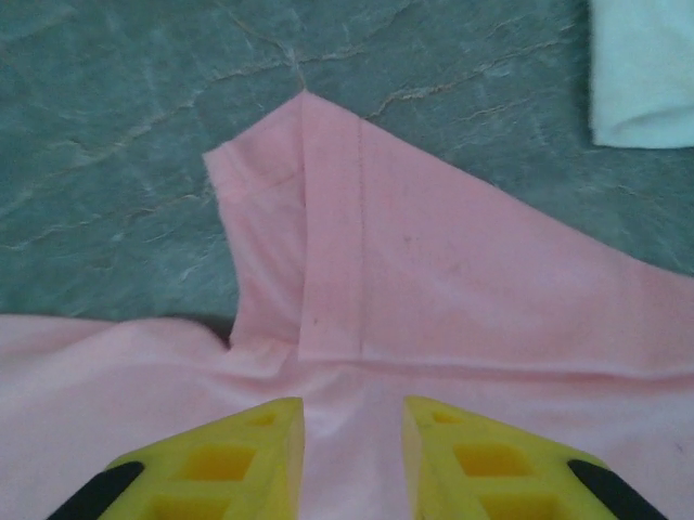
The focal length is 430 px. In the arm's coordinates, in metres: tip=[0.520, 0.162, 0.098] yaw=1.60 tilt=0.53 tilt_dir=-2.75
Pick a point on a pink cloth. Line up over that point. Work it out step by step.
Pink cloth: at (396, 278)
Spot straight below the gripper: (392, 352)
Gap right in the picture: about 0.002 m
Gap up in the picture: about 0.029 m
Picture right, in the arm's axes = (cos(yaw), sin(yaw)) = (cos(1.60), sin(1.60)) = (-0.029, 1.000)
Picture up, in the arm's axes = (-sin(yaw), cos(yaw)) = (-1.000, -0.029)
Move = gap right * picture right + gap up * picture up = 0.002 * (-0.029, 1.000) + 0.029 * (-1.000, -0.029) = (-0.029, 0.001) m
Target = tip + move = (0.520, 0.162) + (-0.029, 0.001) = (0.491, 0.163) m
Distance to move = sqrt((-0.029)^2 + 0.001^2) = 0.029 m
Lined up before moving (within 0.02 m)? 0.029 >= 0.02, so no
